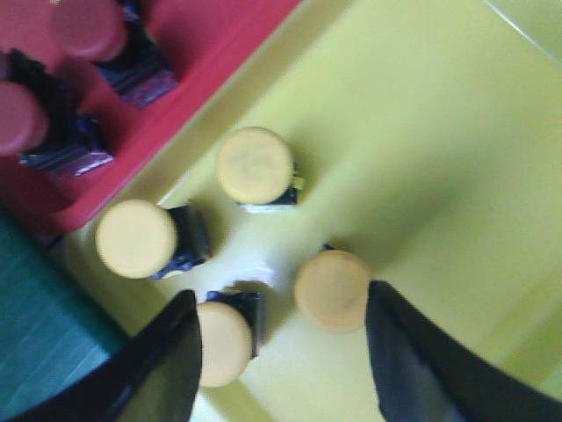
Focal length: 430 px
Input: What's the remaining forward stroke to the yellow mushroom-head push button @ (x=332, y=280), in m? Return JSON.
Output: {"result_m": 0.079}
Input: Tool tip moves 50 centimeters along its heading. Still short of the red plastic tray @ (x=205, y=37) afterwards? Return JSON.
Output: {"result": false}
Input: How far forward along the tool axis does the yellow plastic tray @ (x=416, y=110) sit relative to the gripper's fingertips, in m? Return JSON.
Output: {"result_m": 0.180}
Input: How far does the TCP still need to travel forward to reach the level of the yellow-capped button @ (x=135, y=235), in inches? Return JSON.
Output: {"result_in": 3.5}
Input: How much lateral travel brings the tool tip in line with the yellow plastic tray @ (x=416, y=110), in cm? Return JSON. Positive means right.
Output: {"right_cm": 8.3}
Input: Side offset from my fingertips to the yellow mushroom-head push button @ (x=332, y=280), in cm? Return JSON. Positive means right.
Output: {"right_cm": 2.2}
